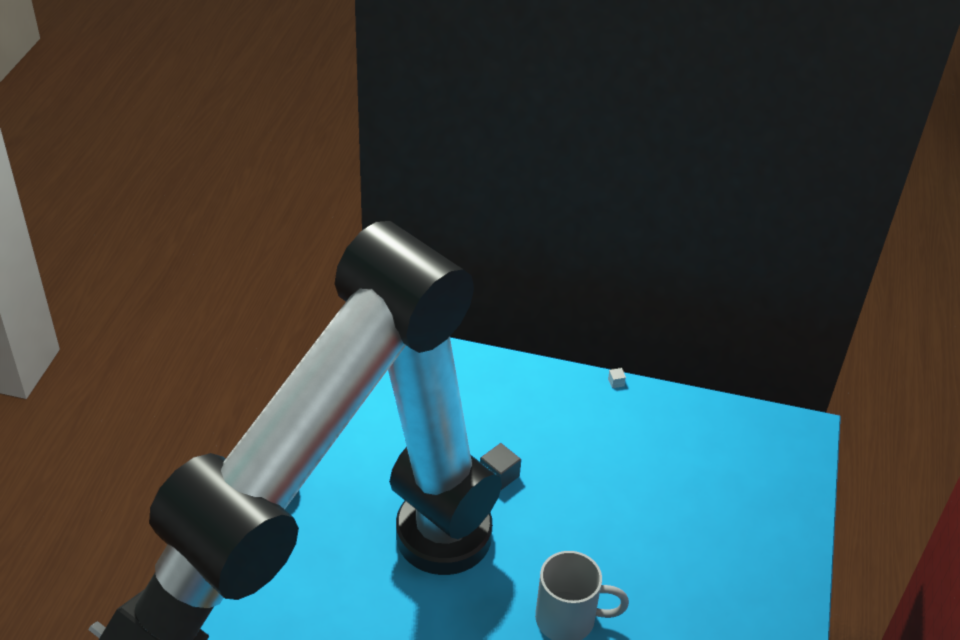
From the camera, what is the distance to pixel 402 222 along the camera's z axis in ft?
6.65

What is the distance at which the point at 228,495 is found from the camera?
1.18m

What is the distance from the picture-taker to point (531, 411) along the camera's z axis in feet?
6.03

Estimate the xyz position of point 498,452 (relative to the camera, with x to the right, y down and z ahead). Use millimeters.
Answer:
(25, 178, 1731)

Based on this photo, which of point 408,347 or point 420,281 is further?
point 408,347

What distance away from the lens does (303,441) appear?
47.56 inches

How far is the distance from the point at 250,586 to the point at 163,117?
277.6 centimetres

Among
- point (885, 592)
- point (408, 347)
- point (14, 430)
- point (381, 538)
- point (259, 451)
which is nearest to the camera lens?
point (259, 451)

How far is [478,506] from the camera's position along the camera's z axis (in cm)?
158.1

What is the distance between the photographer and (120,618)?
4.021 ft

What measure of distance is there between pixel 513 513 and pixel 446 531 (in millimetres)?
169

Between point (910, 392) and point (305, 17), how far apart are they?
2252 millimetres

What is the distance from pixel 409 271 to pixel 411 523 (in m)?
0.51

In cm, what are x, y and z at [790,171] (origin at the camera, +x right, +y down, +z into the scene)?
(43.3, -20.7, 179.1)

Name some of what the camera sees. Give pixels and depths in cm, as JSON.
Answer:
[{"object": "block", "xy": [616, 378], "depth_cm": 186.5}]

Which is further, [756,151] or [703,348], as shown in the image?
[703,348]

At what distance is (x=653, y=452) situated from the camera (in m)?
1.79

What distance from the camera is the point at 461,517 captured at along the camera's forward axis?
155.9 centimetres
